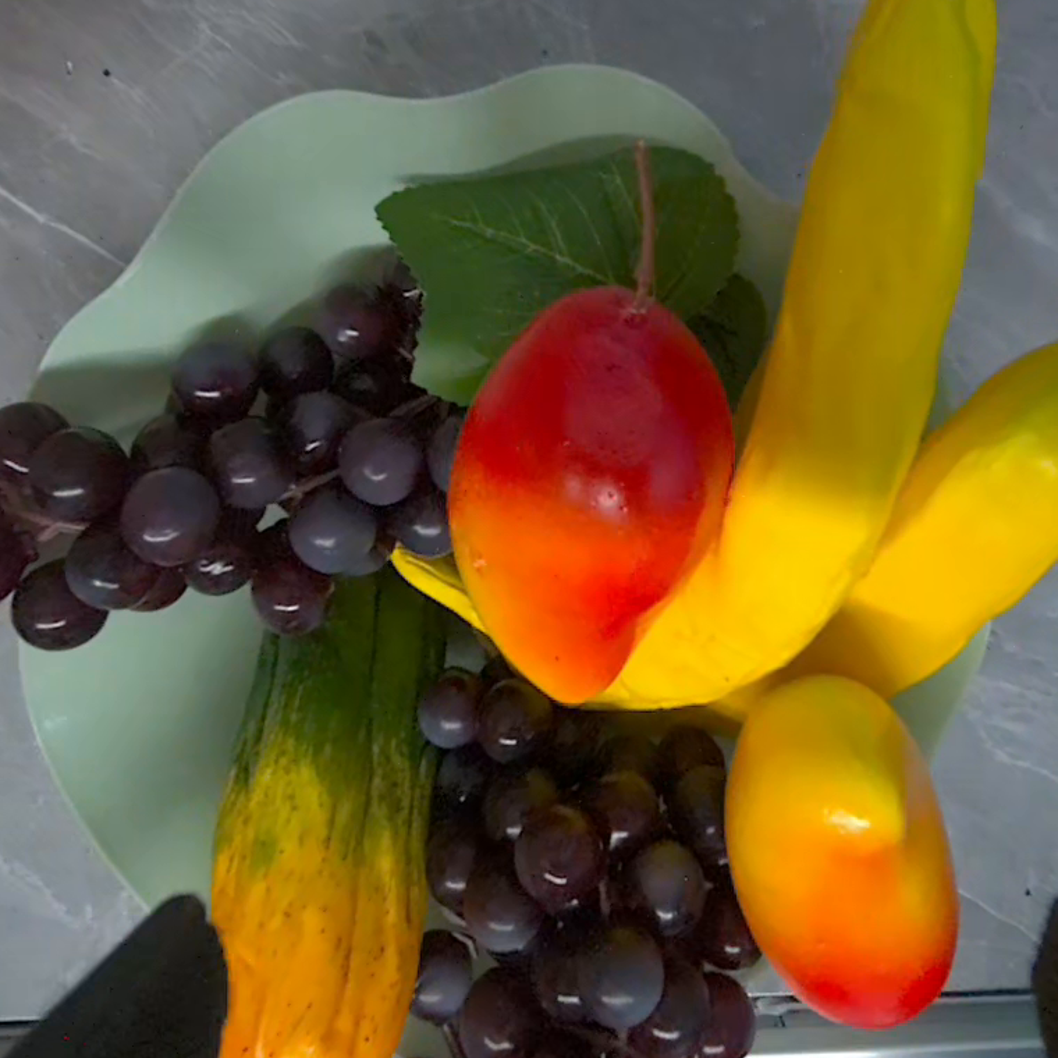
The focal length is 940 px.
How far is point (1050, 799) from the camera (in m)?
0.301
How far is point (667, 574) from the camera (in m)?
0.160
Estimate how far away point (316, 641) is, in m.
0.225
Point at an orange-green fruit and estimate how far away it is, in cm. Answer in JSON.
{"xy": [320, 844], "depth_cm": 20.4}
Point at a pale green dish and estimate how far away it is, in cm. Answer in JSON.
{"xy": [146, 280], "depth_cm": 20.3}
